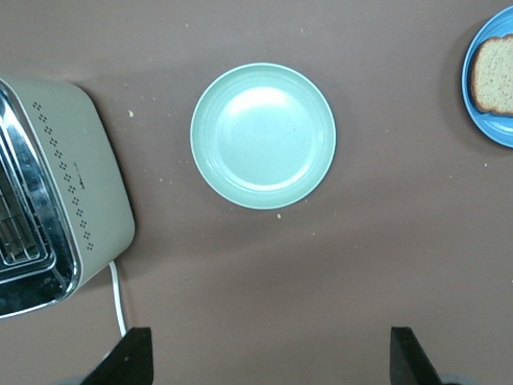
how much do we shift the wrist sideways to center the fingers on the mint green plate at pixel column 263, row 136
(A) right: 0.040m
(B) left: 0.040m
B
How far must you still advance to be level with the mint green plate at pixel column 263, row 136?
(A) 0.140m
(B) 0.240m
(C) 0.707m
(D) 0.412m
D
tell me up or down in the wrist image to point at the mint green plate at pixel column 263, row 136
(A) down
(B) up
B
